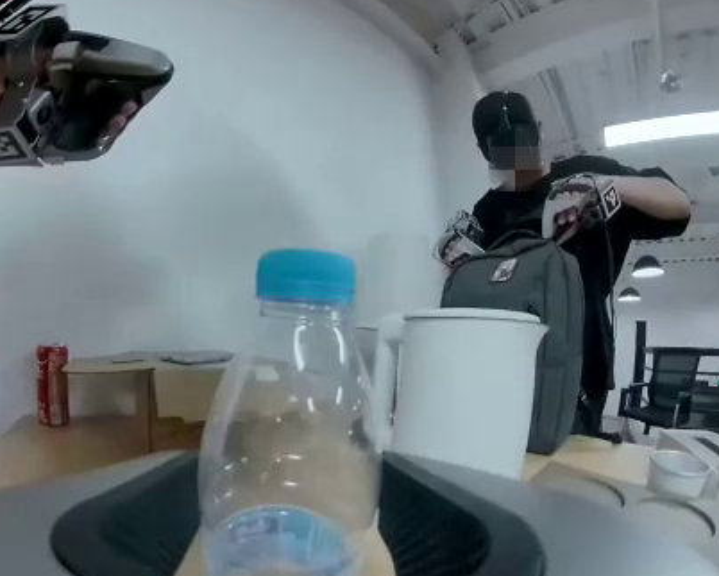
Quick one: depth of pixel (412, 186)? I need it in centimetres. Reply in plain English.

The z-distance from the camera to pixel (412, 186) is 118 centimetres.

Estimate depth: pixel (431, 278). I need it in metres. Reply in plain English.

The distance between the lens and pixel (431, 278) is 1.20 metres.

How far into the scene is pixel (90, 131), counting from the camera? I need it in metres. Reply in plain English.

The distance between the lens and pixel (90, 131) is 0.16 metres.

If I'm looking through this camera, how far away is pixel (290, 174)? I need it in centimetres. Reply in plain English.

Measured from the camera, pixel (290, 174) is 74 centimetres away.

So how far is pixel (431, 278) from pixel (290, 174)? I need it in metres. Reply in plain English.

From pixel (431, 278) to pixel (290, 174) it is 0.73 metres.

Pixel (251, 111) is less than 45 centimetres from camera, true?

no

